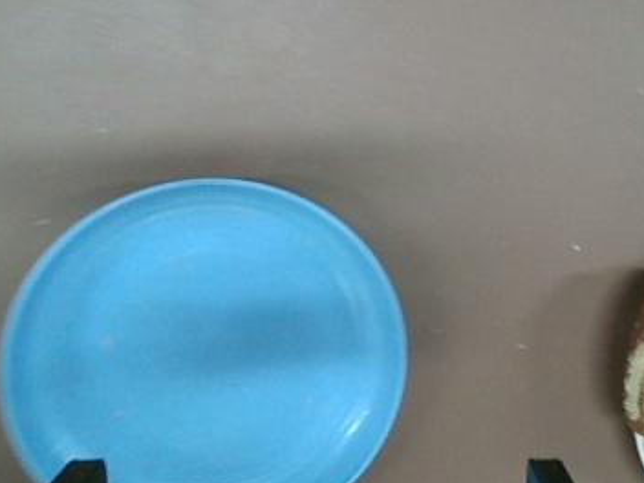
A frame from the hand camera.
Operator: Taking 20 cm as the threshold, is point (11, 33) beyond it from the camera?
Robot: Yep.
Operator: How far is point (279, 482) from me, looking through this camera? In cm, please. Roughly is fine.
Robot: 40 cm.
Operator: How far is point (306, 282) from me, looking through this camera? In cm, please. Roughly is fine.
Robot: 38 cm.
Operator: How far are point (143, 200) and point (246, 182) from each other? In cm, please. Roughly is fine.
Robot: 5 cm.
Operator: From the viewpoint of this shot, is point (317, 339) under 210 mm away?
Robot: Nope.
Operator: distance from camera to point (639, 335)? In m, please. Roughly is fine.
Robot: 0.38 m.
